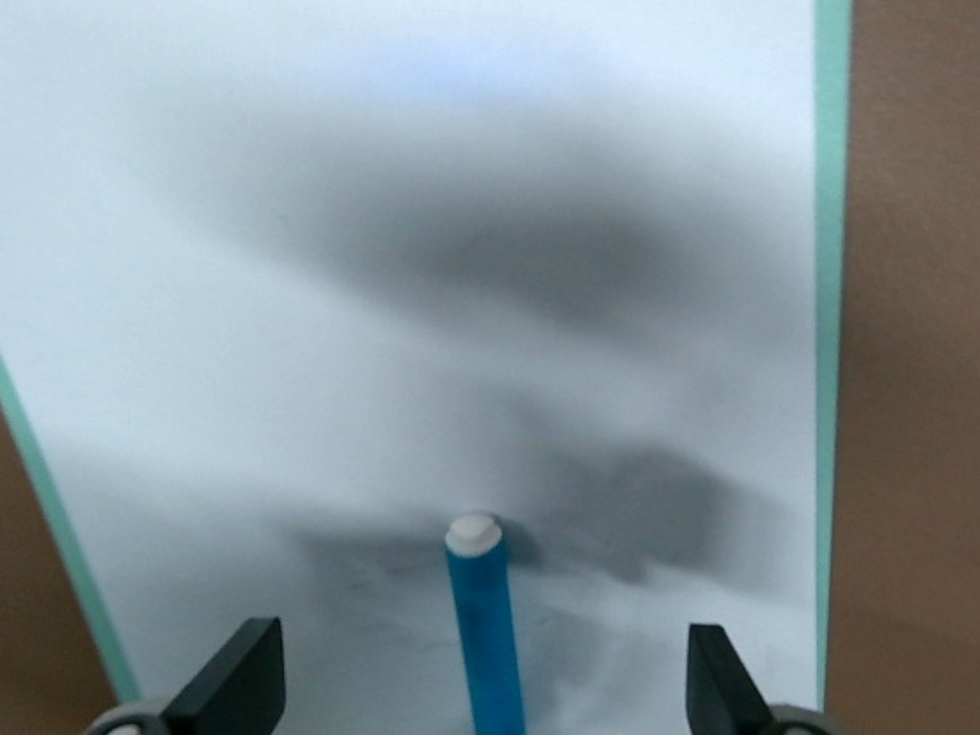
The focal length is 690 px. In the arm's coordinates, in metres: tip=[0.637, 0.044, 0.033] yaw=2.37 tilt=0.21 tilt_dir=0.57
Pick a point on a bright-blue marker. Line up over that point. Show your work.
Bright-blue marker: pixel (487, 663)
Where the gripper would land: (499, 586)
Offset right in the image ≈ -0.004 m
Offset up in the image ≈ -0.025 m
Image right, in the arm's axes = (cos(yaw), sin(yaw)) = (cos(2.37), sin(2.37)) = (-0.717, 0.697)
Image up, in the arm's axes = (-sin(yaw), cos(yaw)) = (-0.697, -0.717)
Move = offset right × image right + offset up × image up = -0.004 × (-0.717, 0.697) + (-0.025) × (-0.697, -0.717) = (0.020, 0.015) m
Goal = tip + move = (0.637, 0.044) + (0.020, 0.015) = (0.657, 0.059) m
Length of the move = √(0.020² + 0.015²) = 0.025 m
Lined up before moving (within 0.02 m)? 0.025 ≥ 0.02, so no
